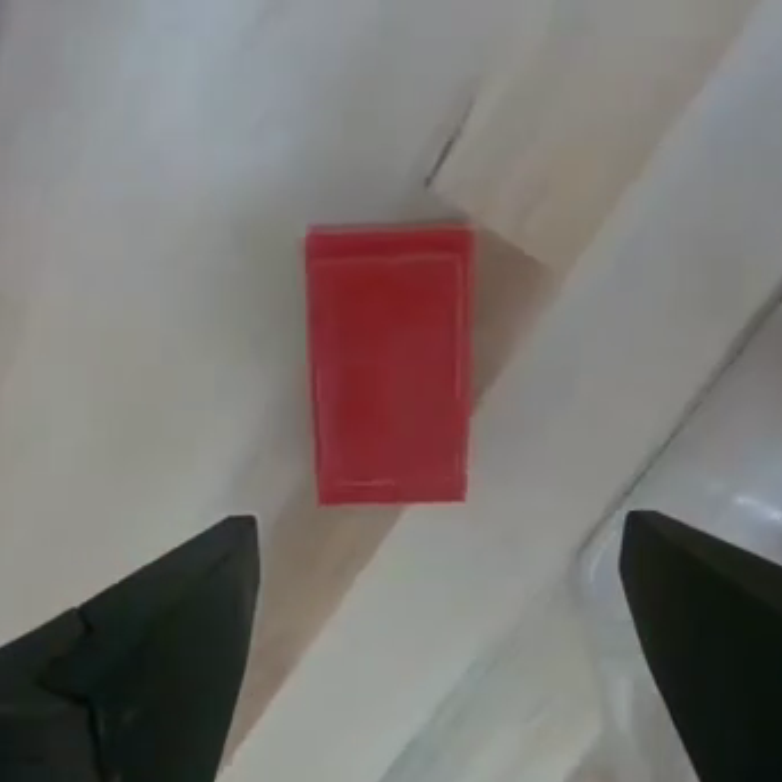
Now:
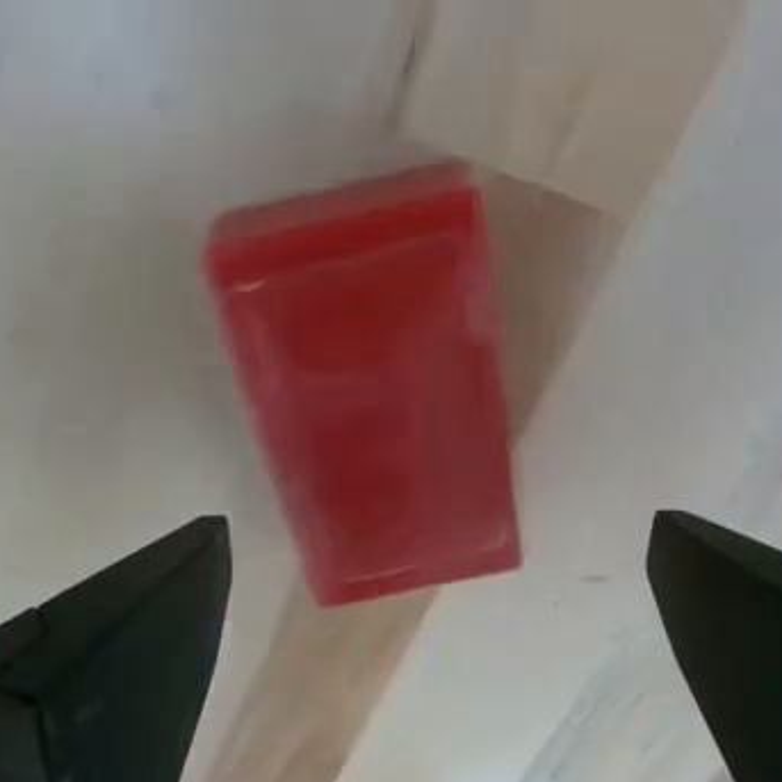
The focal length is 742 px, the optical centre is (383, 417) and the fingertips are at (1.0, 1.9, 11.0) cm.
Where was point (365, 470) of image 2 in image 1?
[371, 406]
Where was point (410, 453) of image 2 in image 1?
[403, 400]
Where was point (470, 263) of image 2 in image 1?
[463, 279]
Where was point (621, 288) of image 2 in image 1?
[554, 320]
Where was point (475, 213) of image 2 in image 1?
[470, 247]
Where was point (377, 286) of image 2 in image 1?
[403, 278]
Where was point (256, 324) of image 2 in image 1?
[326, 290]
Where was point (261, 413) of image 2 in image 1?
[314, 350]
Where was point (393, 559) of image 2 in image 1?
[378, 475]
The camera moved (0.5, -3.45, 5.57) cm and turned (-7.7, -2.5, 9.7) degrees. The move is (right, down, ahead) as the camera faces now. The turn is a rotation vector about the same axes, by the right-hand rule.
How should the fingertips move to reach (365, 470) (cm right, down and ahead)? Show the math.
Same point in image 1: (371, 406)
Lens distortion: small
Without the rotation = (371, 406) rotated by (7.7, 2.5, -9.7) degrees = (393, 305)
Shift in y = 305 - 470 = -165 px
Pixels from centre = 305 - 417 = -112 px
Depth = (focal length · move down - pixels from centre · move ahead) / shift = (742 · (-3.45) - (-112) · 5.57) / (-165) = (-2559.9 - (-623.84)) / (-165) = -1936.06 / (-165) = 11.7 cm
Right of the camera = (x - centre x) · depth / focal length = (365 - 383) · 11.7 / 742 = -0.3 cm
Down from the camera = (y - centre y) · depth / focal length = (470 - 417) · 11.7 / 742 = 0.8 cm
Offset = (right, down, depth) - fingertips = (-0.3, 0.8, 11.7) - (1.0, 1.9, 11.0) = (-1.3, -1.1, 0.7) cm
Would closing now pinch that exact spot? maybe
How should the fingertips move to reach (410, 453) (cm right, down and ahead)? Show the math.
Same point in image 1: (403, 400)
Lens distortion: small
Without the rotation = (403, 400) rotated by (7.7, 2.5, -9.7) degrees = (424, 294)
Shift in y = 294 - 453 = -159 px
Pixels from centre = 294 - 417 = -123 px
Depth = (focal length · move down - pixels from centre · move ahead) / shift = (742 · (-3.45) - (-123) · 5.57) / (-159) = (-2559.9 - (-685.11)) / (-159) = -1874.79 / (-159) = 11.8 cm
Right of the camera = (x - centre x) · depth / focal length = (410 - 383) · 11.8 / 742 = 0.4 cm
Down from the camera = (y - centre y) · depth / focal length = (453 - 417) · 11.8 / 742 = 0.6 cm
Offset = (right, down, depth) - fingertips = (0.4, 0.6, 11.8) - (1.0, 1.9, 11.0) = (-0.6, -1.3, 0.8) cm
Would closing now pinch that exact spot? maybe
